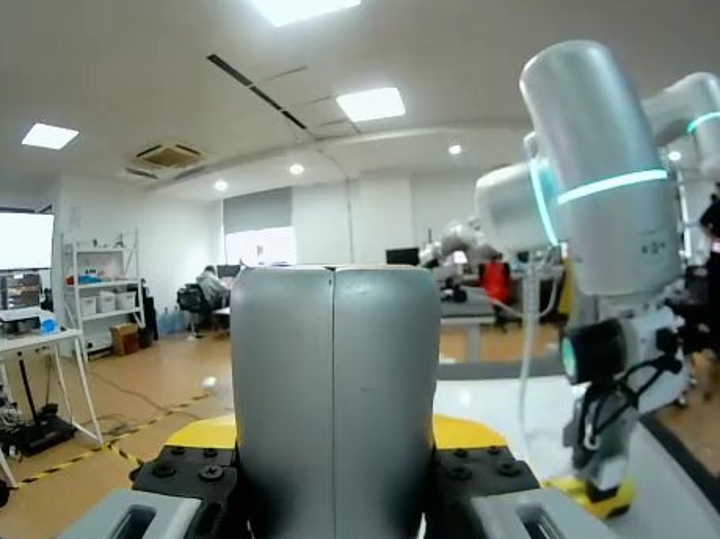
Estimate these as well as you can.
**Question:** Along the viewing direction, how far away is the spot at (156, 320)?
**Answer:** 443.2 centimeters

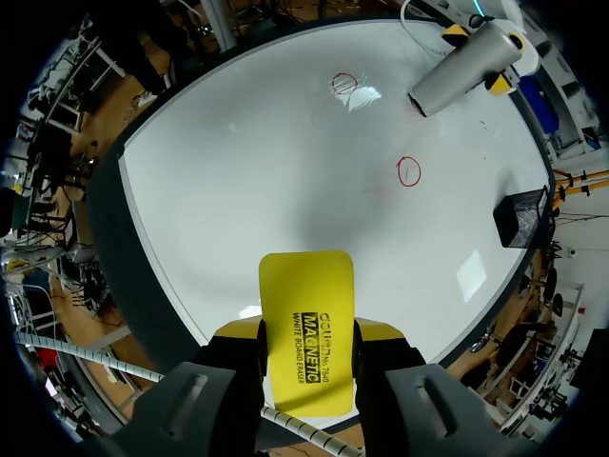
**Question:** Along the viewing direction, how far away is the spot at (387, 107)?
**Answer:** 22.3 centimeters

